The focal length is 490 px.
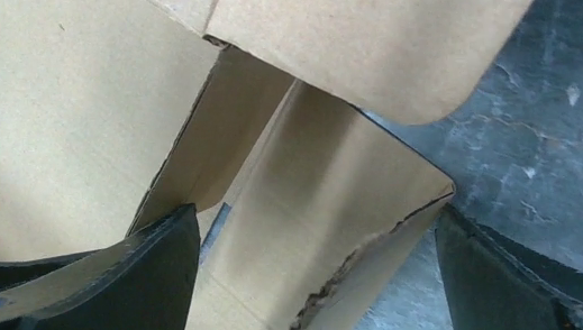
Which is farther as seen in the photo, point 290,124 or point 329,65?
point 290,124

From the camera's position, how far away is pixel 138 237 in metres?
0.115

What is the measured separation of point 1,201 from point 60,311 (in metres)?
0.212

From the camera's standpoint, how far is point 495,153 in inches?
5.50

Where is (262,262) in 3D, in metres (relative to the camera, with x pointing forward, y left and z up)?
(0.188, 0.011, -0.037)

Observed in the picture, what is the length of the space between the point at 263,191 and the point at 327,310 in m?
0.048

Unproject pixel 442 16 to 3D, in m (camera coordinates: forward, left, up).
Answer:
(0.082, -0.026, 0.026)

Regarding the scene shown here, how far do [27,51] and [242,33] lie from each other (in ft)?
0.537

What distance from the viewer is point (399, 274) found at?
16.2 centimetres

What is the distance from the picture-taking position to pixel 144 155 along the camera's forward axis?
20.4 centimetres

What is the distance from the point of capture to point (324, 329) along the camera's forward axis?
0.567ft

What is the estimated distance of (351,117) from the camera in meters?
0.159

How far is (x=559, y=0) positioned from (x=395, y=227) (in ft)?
0.269

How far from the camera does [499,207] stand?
14.2cm

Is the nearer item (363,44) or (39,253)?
(363,44)

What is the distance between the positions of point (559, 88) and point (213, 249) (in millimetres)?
137

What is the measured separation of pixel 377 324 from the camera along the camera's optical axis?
0.170 meters

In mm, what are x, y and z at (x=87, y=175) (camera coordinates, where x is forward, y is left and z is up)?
(223, 91, -5)

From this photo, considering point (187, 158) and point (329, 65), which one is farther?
point (187, 158)

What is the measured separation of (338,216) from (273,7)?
0.293ft

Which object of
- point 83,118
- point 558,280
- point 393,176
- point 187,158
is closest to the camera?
point 558,280

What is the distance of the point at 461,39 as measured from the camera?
0.082 m

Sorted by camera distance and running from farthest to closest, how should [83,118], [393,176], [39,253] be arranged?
1. [39,253]
2. [83,118]
3. [393,176]
